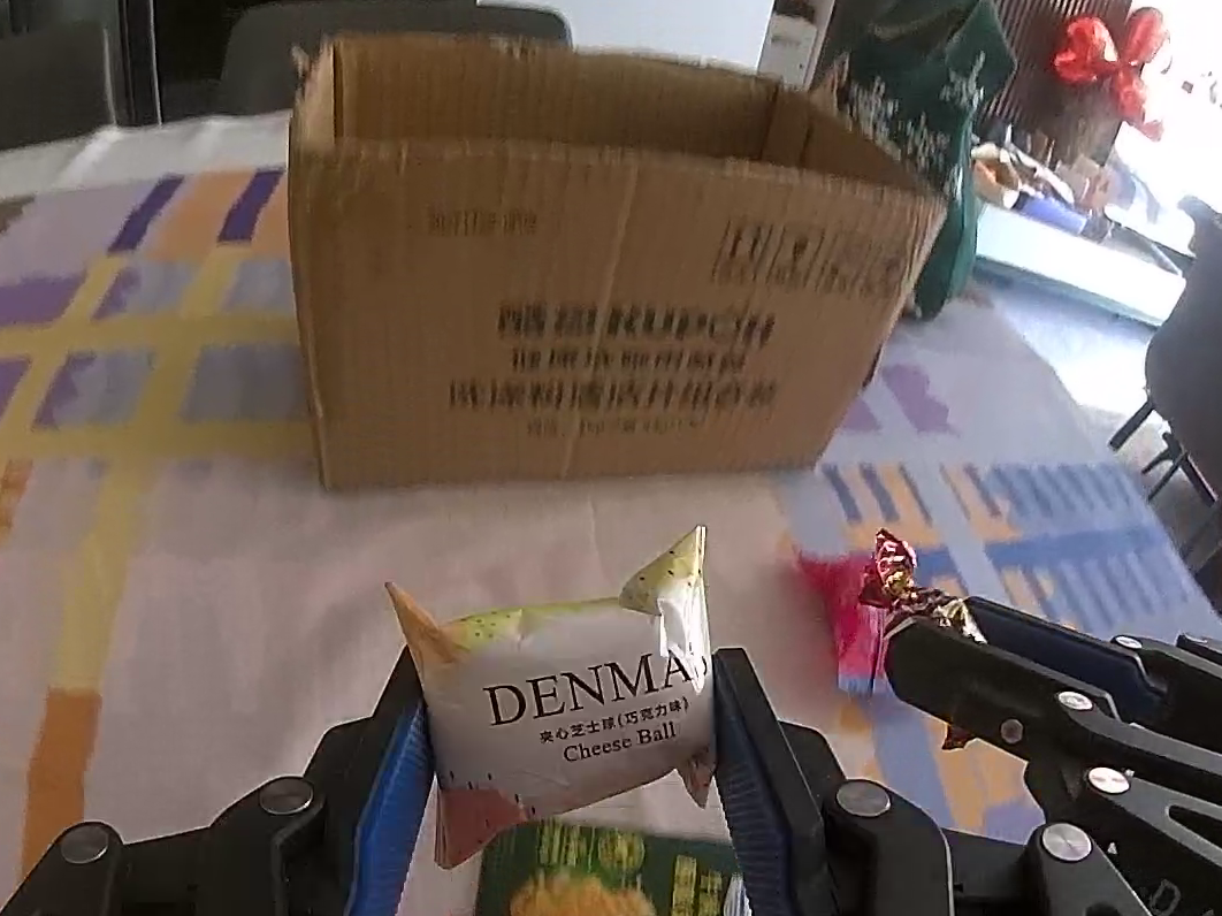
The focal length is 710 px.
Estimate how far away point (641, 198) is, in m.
0.204
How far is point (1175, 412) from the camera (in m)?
1.061
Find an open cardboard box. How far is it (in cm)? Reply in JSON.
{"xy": [592, 277], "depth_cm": 22.3}
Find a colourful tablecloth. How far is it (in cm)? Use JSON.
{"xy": [41, 577], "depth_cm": 22.8}
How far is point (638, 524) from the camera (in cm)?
29.7
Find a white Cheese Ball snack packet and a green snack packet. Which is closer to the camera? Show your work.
White Cheese Ball snack packet: at (570, 705), depth ≈ 10.1 cm
Green snack packet: at (610, 905), depth ≈ 18.1 cm
Comparison: 10.1 < 18.1
Closer to the camera: white Cheese Ball snack packet
